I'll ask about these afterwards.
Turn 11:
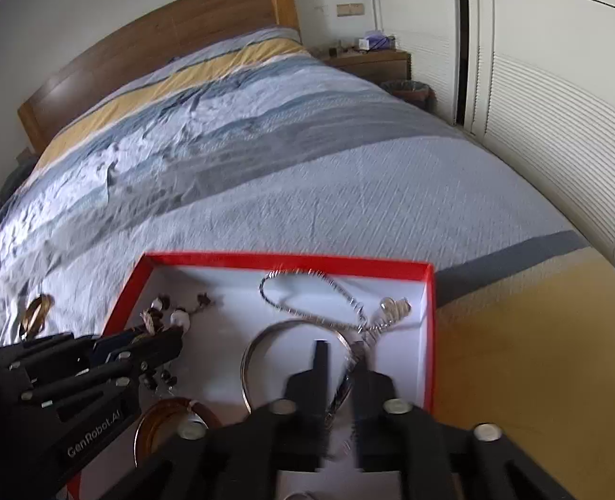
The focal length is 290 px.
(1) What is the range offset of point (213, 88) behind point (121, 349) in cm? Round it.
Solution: 70 centimeters.
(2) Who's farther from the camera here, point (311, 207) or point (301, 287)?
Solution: Point (311, 207).
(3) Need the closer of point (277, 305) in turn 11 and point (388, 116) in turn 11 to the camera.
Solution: Point (277, 305) in turn 11.
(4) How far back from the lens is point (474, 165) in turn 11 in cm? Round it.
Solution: 26 centimeters.
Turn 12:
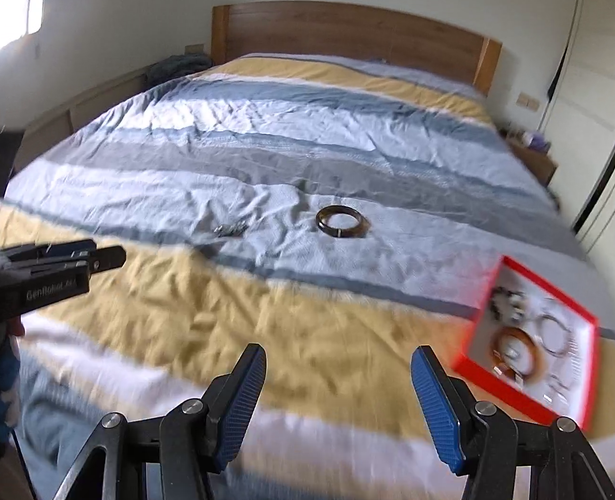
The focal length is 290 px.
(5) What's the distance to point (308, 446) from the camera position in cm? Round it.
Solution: 22 centimeters.
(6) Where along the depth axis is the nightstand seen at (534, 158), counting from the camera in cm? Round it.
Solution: 129 centimeters.
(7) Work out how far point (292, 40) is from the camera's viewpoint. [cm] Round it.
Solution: 151 centimeters.
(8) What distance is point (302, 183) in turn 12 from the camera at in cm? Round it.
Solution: 53 centimeters.
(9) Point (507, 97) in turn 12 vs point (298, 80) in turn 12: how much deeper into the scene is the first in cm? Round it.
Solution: 19 centimeters.
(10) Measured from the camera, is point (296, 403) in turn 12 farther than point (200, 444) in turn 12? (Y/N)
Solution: Y.
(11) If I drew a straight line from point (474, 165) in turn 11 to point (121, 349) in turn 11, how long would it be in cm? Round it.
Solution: 34 centimeters.
